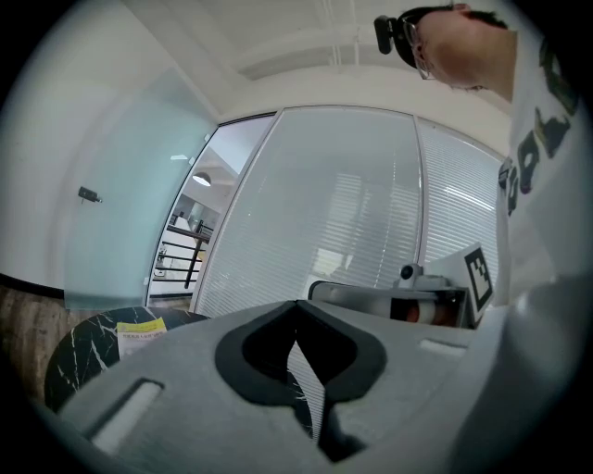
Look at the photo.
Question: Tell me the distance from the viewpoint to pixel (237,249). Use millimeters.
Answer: Close to 740mm.

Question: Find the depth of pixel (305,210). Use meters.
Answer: Looks like 0.665m.

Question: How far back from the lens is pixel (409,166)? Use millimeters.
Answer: I'd estimate 538mm.

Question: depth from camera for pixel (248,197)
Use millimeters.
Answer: Estimated at 816mm.

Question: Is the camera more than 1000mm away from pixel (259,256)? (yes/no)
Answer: No

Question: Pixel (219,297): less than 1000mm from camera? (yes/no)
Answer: Yes

